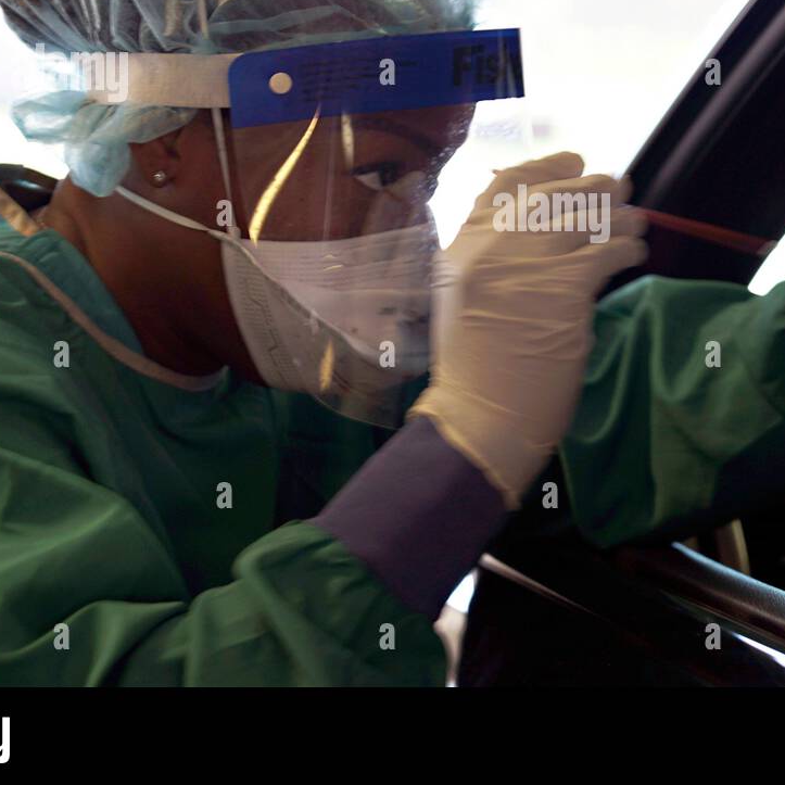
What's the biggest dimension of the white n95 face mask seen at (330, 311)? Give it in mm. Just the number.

190

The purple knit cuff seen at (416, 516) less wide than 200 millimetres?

Yes.

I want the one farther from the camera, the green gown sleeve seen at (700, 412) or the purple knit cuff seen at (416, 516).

green gown sleeve

